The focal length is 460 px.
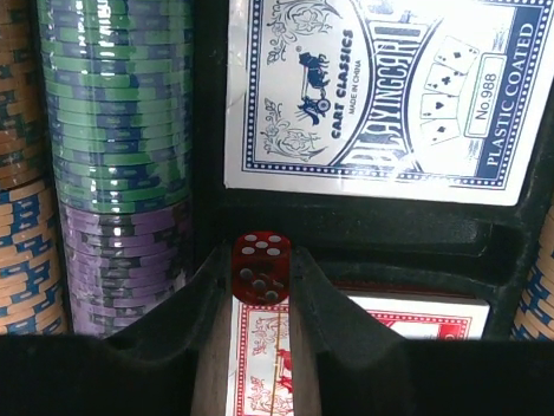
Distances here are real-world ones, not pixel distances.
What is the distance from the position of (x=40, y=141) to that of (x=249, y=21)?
0.228ft

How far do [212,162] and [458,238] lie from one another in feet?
0.302

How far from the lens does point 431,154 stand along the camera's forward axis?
0.136 meters

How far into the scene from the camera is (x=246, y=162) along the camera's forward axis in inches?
5.46

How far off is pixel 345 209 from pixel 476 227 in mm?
52

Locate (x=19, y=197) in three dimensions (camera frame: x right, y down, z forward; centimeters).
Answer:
(-7.5, -0.3, 13.2)

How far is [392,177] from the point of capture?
0.140 m

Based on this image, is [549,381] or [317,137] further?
[317,137]

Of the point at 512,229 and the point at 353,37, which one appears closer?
the point at 353,37

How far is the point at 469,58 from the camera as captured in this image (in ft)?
0.409

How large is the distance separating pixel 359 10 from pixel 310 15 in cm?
1.3

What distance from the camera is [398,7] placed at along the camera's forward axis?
12.0cm

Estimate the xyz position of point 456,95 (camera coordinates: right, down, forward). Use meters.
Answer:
(0.050, -0.031, 0.129)

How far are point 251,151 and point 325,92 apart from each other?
1.08 inches

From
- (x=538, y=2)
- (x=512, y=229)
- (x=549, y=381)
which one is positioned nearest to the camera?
(x=549, y=381)

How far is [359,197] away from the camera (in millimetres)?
144

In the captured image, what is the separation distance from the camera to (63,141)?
11.9 centimetres

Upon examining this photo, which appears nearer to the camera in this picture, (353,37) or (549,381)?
(549,381)

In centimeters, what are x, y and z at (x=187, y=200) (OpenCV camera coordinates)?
(-2.7, -0.2, 13.7)

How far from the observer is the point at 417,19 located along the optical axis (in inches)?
4.76

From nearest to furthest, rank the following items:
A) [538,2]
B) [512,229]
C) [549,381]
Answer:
[549,381], [538,2], [512,229]

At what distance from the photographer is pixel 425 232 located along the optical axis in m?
0.166

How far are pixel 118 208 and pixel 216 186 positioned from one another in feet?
0.103
